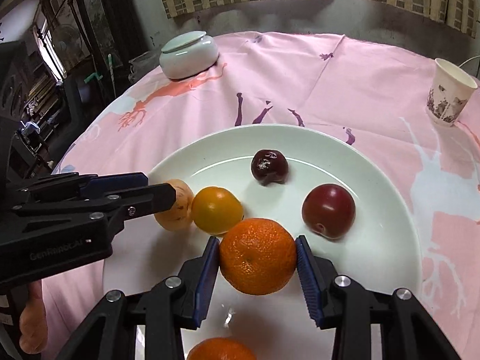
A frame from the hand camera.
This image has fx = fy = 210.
The real-world width of the orange at [258, 249] is close to 4.0 cm.
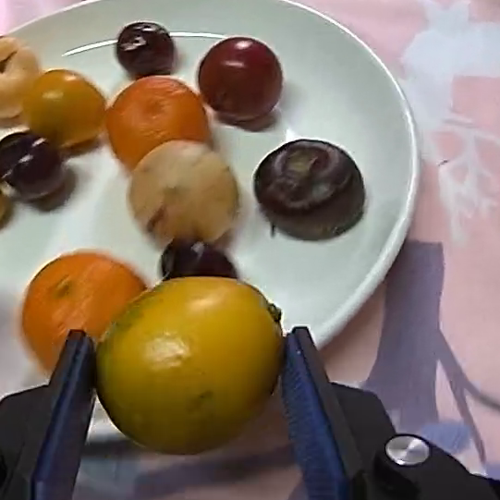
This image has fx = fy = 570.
The real-world width of the glossy red round fruit at [237, 70] is close to 3.8 cm.
